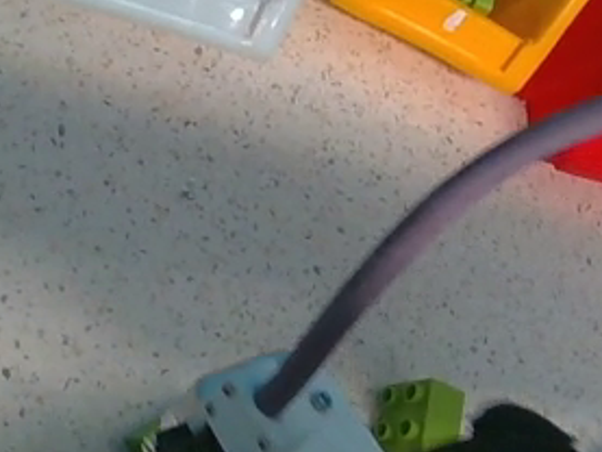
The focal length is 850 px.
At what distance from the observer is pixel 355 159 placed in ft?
1.437

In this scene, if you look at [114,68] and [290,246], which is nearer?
[114,68]

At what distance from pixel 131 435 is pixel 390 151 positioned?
0.675 ft

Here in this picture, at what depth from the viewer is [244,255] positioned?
1.264 feet

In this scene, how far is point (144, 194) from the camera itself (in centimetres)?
36.5

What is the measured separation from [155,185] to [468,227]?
18.2 centimetres

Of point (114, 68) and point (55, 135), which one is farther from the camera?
point (114, 68)

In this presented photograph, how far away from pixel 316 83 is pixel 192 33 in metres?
0.091

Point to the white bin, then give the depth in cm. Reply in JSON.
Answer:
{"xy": [153, 1], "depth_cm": 35.1}

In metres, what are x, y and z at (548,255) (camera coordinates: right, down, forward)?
(0.134, 0.016, 0.498)

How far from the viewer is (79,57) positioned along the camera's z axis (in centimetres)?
36.4

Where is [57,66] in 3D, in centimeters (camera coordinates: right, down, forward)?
(-10.6, -7.0, 35.7)

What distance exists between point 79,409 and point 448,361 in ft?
0.634

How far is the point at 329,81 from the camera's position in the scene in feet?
1.454

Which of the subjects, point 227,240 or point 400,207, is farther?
point 400,207

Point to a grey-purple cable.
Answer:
[470, 185]

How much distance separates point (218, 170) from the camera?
390mm

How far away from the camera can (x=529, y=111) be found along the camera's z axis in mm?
520

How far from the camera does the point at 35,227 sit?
13.07 inches
